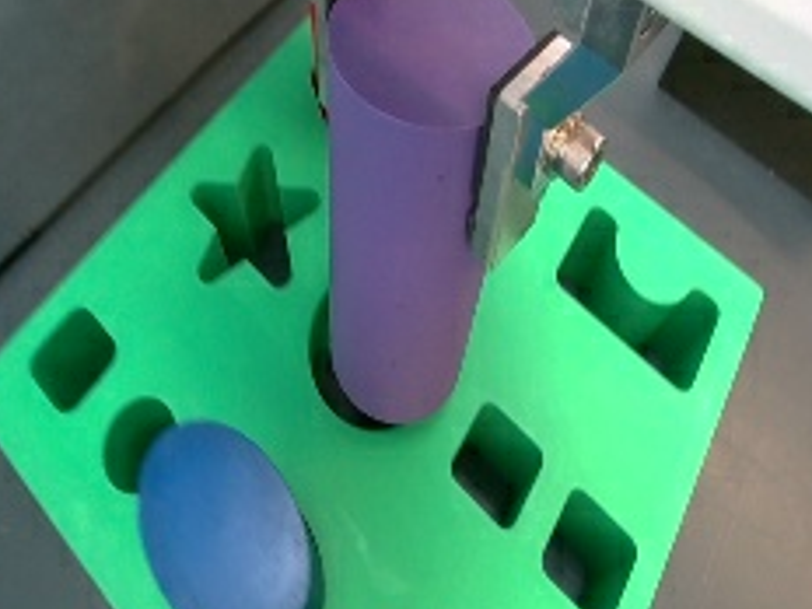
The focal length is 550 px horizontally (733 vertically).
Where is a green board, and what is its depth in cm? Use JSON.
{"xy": [516, 544], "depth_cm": 19.0}
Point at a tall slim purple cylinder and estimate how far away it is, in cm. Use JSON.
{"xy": [418, 54], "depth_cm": 13.2}
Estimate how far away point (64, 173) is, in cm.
28.5
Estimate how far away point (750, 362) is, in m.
0.272
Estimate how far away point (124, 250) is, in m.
0.227
